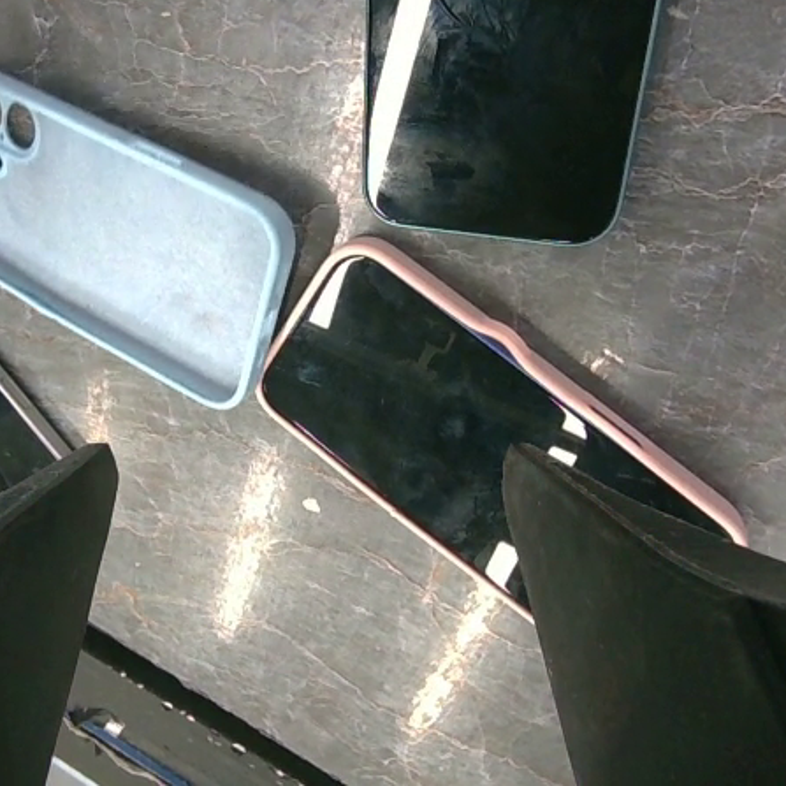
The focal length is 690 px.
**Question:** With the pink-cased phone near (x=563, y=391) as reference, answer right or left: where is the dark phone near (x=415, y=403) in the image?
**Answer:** Left.

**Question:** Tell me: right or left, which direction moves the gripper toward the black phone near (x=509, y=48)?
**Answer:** Right.

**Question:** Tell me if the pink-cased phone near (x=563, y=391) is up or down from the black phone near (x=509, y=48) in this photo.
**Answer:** Down.

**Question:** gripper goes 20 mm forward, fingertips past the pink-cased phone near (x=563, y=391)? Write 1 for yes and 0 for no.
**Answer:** 0

